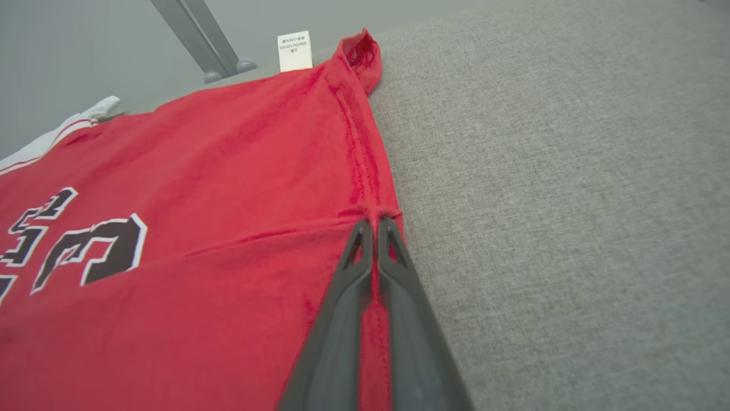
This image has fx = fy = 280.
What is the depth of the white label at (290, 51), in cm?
23.8
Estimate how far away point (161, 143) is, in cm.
20.3
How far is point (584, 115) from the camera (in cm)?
15.1
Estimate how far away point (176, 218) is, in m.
0.155
